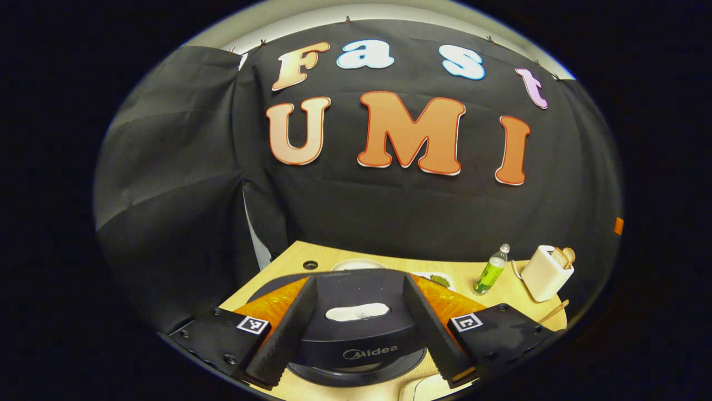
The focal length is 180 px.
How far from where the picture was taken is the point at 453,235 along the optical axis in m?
0.619

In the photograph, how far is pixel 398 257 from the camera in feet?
2.342

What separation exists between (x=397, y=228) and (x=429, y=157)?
0.321 meters

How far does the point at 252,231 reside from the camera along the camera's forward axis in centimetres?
93.3

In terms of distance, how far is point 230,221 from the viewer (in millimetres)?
764

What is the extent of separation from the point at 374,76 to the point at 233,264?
48.91 inches

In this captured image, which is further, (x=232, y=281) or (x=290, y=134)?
(x=232, y=281)

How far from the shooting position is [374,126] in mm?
541

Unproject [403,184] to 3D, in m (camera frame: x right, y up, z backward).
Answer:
(0.157, 0.077, -0.597)

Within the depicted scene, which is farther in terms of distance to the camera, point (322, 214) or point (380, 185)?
point (322, 214)

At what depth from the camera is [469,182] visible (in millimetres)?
536

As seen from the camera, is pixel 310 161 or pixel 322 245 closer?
pixel 310 161

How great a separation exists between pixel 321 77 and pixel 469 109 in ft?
1.875

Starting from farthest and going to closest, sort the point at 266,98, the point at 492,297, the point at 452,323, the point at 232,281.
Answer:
the point at 232,281 → the point at 266,98 → the point at 492,297 → the point at 452,323

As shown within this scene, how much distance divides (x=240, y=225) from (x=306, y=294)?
0.963 metres

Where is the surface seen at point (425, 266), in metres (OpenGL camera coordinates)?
(0.256, -0.268, -0.595)

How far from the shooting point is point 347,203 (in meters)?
0.679

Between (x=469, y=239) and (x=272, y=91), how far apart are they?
3.684 ft

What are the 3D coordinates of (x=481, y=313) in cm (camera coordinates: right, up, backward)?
(6.7, -6.7, -6.0)

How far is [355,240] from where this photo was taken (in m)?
0.734

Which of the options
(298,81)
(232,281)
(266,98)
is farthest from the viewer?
(232,281)

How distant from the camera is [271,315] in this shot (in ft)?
0.251

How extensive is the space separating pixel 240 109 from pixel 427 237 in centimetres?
115.4
